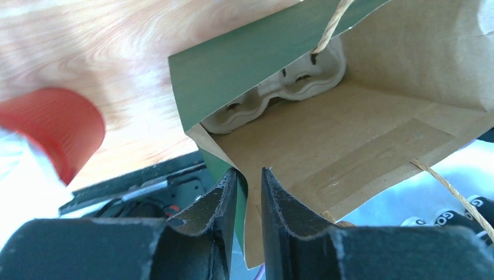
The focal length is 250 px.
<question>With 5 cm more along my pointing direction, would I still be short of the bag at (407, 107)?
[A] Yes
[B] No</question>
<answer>A</answer>
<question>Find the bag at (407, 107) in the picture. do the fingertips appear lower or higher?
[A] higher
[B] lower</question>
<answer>B</answer>
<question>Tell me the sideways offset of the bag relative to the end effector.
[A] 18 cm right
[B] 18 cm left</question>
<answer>A</answer>
